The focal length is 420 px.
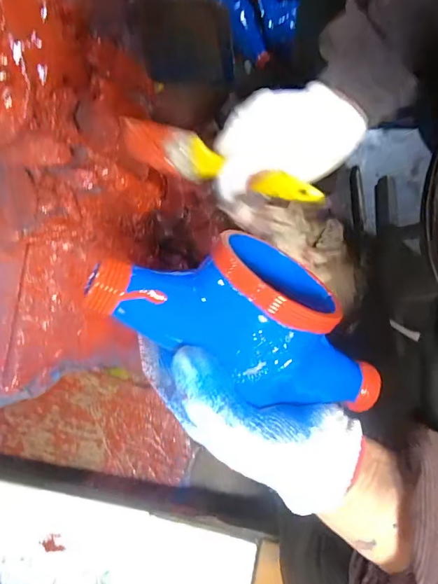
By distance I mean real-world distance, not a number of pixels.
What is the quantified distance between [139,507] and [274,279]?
1.506 ft

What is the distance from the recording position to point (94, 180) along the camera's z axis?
45.0 centimetres

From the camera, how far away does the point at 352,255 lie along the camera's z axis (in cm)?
72.1

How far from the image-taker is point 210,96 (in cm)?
76.3

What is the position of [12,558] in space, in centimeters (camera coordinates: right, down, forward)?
(-27.5, 35.5, 56.4)

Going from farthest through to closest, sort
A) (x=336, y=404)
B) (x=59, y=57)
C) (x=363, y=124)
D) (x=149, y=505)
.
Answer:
(x=149, y=505) → (x=59, y=57) → (x=363, y=124) → (x=336, y=404)

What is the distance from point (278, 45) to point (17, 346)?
63.1cm

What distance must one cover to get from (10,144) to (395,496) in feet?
1.25

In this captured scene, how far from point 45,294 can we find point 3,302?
3.8cm

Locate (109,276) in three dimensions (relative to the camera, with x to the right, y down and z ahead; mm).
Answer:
(-55, -8, 214)

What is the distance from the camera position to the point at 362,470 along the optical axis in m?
0.23

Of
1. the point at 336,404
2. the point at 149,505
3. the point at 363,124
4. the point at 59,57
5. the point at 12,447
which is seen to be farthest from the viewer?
the point at 12,447

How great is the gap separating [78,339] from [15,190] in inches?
6.11

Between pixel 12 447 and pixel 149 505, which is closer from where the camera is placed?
pixel 149 505

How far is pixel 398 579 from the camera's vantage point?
21.9 cm

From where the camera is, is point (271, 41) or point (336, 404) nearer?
point (336, 404)

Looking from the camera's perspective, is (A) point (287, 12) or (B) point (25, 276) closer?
(B) point (25, 276)

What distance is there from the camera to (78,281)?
436mm

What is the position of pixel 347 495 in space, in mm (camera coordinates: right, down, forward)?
(67, 107, 222)

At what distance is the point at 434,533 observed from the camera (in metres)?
0.21

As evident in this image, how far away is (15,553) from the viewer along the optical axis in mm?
566

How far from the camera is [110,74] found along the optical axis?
508 mm

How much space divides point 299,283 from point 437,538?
0.479 feet
